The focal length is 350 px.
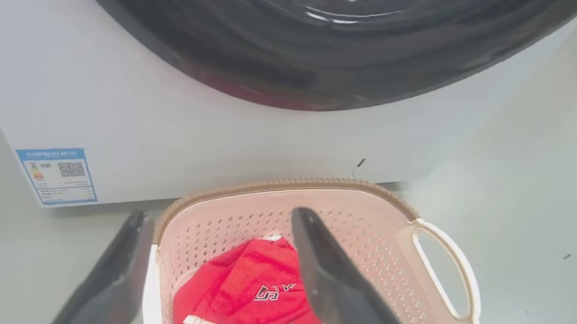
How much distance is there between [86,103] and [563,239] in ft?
2.763

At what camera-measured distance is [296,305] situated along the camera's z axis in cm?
38.0

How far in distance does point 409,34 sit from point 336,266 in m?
0.292

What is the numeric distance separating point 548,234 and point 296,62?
66.3 centimetres

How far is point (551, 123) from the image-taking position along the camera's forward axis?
0.997 metres

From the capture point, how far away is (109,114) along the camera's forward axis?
330mm

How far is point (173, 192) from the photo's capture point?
1.543 ft

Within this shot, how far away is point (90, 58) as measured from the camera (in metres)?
0.278

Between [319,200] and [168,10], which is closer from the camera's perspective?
[168,10]

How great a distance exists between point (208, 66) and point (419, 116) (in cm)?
31.2

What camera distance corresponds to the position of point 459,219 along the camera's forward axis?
67.1 centimetres

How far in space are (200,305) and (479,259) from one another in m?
0.483

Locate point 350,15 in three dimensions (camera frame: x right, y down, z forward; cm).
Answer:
(4.9, -11.9, 30.4)

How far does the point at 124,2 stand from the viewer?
0.228 meters

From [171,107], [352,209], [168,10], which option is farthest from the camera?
[352,209]

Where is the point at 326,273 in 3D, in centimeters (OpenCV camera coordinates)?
(0.9, 2.6, 8.1)

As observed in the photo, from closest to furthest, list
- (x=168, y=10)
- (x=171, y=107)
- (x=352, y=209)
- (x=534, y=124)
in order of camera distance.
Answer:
(x=168, y=10)
(x=171, y=107)
(x=352, y=209)
(x=534, y=124)

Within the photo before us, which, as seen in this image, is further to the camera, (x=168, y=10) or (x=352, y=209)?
(x=352, y=209)

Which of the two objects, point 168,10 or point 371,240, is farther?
point 371,240

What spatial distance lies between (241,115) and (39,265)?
1.075 ft

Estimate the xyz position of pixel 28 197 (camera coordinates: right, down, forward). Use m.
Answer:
(-0.378, 0.050, 0.448)

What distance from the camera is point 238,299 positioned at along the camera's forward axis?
0.386 m

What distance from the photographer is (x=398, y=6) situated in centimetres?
31.4
